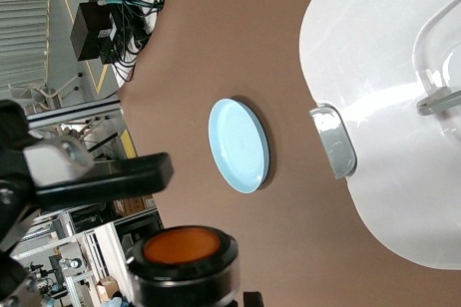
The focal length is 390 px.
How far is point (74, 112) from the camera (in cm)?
126.2
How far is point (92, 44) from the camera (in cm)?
111.6
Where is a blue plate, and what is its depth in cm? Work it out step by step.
Location: (237, 140)
Edges: (223, 98), (254, 190)
Size in pixels = sqrt((254 - 223)^2 + (190 - 98)^2) = 97 px
Actual size ≈ 18.4 cm
Distance = focal length * actual size / size in pixels = 390 * 18.4 / 97 = 74.0 cm
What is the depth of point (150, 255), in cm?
12.0
